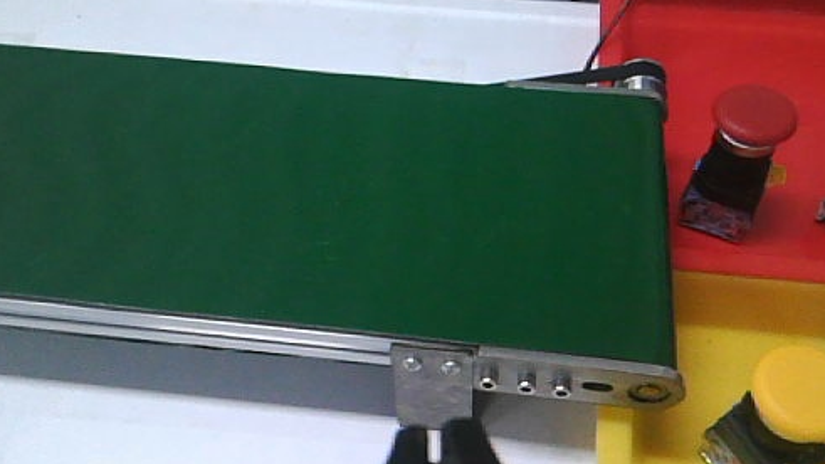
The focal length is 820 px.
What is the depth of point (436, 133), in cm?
38.7
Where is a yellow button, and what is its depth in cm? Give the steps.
Location: (803, 392)
Edge pixels: (806, 347), (806, 441)
Span in pixels = 441 - 347 = 94 px
True span: about 3.5 cm
Depth = focal length * true span / span in pixels = 820 * 3.5 / 94 = 30.5 cm
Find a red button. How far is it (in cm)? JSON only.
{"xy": [756, 115], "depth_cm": 37.7}
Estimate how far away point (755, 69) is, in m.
0.51
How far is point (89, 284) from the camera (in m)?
0.34
